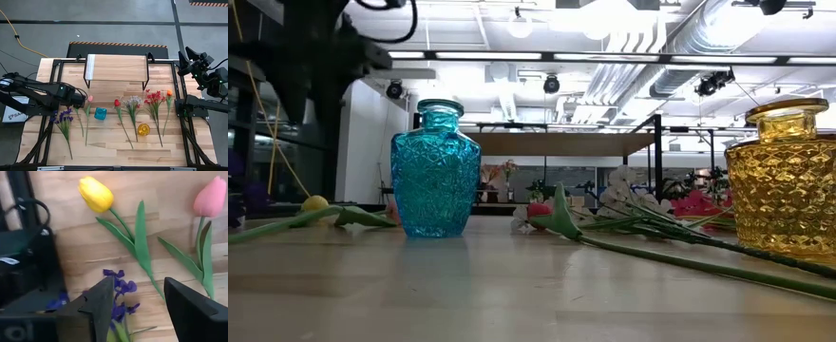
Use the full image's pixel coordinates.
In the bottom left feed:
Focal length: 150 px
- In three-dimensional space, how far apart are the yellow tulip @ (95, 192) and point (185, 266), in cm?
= 15.8
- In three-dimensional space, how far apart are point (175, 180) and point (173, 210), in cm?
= 3.8
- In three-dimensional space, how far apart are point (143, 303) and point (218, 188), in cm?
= 18.6
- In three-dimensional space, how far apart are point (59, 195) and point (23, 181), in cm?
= 4.7
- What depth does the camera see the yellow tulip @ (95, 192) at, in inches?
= 7.3
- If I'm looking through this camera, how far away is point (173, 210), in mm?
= 202
